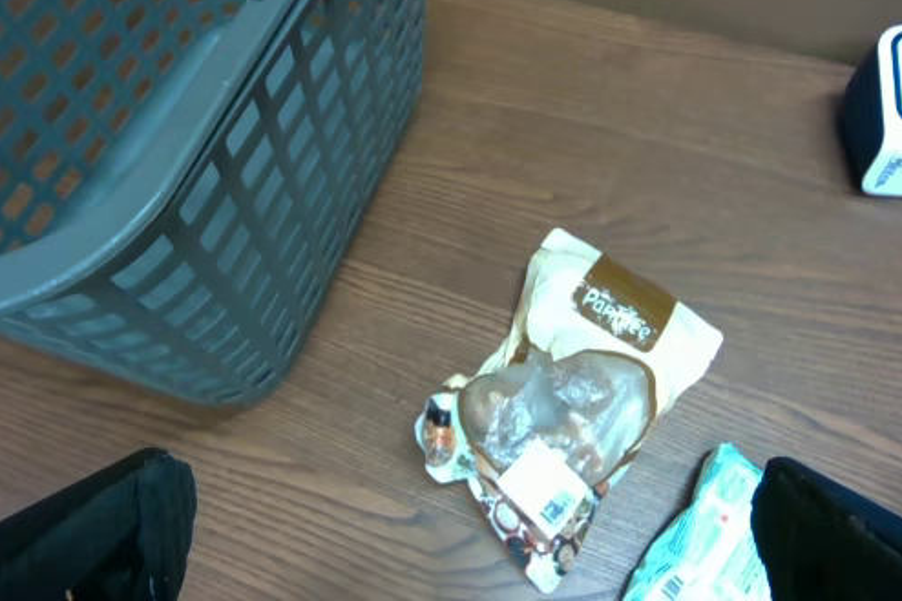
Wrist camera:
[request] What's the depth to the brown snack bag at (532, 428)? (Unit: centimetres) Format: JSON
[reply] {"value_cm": 39.0}
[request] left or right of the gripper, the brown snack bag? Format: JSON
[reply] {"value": "right"}
